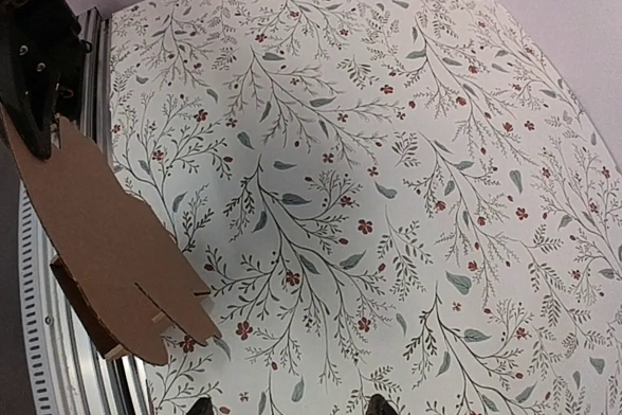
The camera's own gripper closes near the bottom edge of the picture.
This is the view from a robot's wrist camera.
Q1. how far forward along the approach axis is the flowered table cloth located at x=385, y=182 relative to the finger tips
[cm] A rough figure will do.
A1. about 32 cm

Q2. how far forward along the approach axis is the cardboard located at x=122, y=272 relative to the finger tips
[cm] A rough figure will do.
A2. about 8 cm

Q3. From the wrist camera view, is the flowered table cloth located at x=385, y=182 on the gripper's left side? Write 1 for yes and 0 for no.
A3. 0

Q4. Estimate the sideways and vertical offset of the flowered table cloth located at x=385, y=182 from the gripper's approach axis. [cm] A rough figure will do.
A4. right by 12 cm, down by 3 cm

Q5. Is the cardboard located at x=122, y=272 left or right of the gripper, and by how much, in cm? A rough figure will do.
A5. left by 8 cm

